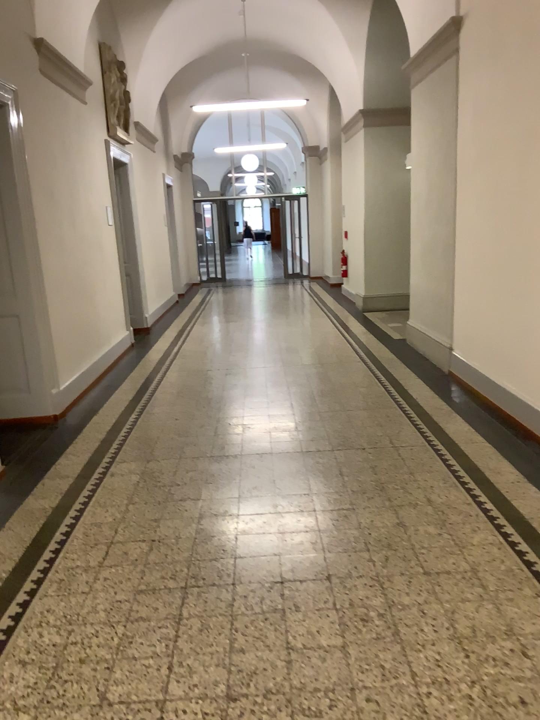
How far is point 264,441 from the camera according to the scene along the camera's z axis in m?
4.10

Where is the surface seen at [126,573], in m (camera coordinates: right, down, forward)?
(-0.63, 0.93, 2.60)

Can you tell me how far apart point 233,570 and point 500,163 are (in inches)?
129

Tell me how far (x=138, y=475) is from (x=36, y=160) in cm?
273

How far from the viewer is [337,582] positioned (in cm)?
247

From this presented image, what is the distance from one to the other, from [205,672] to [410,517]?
1.35m

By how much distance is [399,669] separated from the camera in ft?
6.49

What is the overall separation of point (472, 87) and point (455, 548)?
3324mm

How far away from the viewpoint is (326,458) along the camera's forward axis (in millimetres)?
3764

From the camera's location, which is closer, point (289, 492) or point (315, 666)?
point (315, 666)

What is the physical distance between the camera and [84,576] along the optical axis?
259cm

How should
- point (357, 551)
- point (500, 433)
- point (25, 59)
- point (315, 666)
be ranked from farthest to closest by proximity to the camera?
point (25, 59) → point (500, 433) → point (357, 551) → point (315, 666)

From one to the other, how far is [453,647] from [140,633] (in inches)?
44.0

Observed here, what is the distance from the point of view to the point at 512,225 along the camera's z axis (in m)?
4.17

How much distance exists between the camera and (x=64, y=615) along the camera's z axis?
2330 mm

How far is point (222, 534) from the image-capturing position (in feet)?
9.50

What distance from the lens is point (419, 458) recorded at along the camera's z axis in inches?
145

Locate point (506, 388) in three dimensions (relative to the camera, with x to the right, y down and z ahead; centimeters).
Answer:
(173, 22, 441)

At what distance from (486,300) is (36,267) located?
340cm

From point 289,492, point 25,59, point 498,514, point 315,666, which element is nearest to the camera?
point 315,666

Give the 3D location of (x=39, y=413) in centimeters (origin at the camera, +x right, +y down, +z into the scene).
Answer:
(-182, 44, 470)

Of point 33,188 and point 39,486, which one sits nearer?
point 39,486
